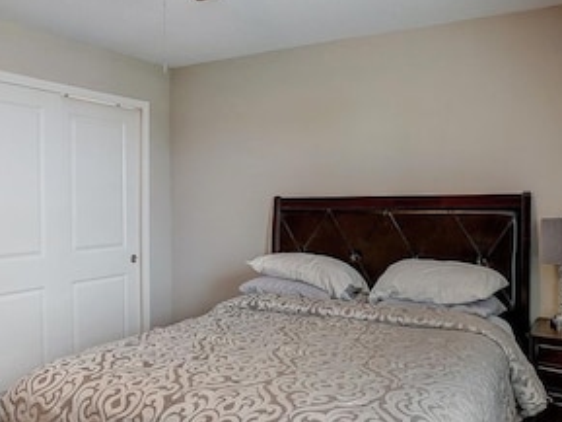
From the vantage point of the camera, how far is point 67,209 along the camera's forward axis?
3.69 metres

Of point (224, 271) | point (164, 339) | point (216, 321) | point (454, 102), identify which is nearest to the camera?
point (164, 339)

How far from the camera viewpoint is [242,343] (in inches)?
92.0

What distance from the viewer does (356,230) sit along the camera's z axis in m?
3.60

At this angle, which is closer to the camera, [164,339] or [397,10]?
[164,339]

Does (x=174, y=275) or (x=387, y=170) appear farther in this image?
(x=174, y=275)

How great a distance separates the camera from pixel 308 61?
3.90 meters

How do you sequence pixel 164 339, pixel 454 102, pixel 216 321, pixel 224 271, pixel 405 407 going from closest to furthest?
pixel 405 407 < pixel 164 339 < pixel 216 321 < pixel 454 102 < pixel 224 271

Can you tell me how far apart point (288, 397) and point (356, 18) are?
2.47 metres

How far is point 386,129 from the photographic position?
3.62 metres

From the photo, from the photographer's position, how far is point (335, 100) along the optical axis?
380 cm

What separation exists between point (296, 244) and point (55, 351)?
1.79m

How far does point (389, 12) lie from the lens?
3.22 metres

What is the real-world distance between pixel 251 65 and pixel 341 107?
0.84 metres

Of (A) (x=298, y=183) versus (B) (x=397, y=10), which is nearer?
(B) (x=397, y=10)

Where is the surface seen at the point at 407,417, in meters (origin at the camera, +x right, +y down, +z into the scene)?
(0.35, 0.58, 1.51)

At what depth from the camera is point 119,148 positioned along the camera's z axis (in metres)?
4.07

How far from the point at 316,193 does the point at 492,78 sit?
4.50ft

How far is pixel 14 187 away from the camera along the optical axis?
132 inches

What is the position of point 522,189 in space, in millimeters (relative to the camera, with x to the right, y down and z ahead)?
(1431, -126, 3206)

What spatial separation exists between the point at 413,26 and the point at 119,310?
9.52 ft

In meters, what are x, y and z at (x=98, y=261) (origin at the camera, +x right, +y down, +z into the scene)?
(-1.33, 0.37, 3.92)

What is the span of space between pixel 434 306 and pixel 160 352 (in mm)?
1493
